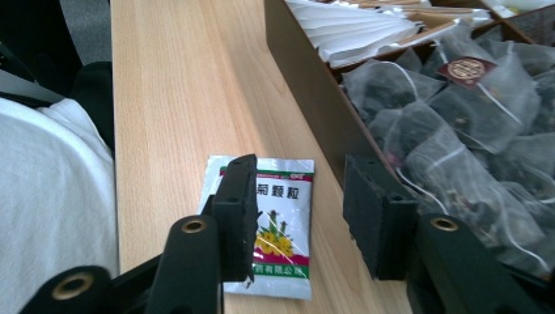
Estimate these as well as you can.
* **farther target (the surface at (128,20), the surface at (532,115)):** the surface at (128,20)
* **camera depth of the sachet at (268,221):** 16.5 centimetres
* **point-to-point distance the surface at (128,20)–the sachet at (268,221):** 23.2 centimetres
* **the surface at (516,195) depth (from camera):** 11.9 centimetres
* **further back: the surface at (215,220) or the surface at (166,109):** the surface at (166,109)
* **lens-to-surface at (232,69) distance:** 22.9 centimetres
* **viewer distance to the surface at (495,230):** 11.2 centimetres
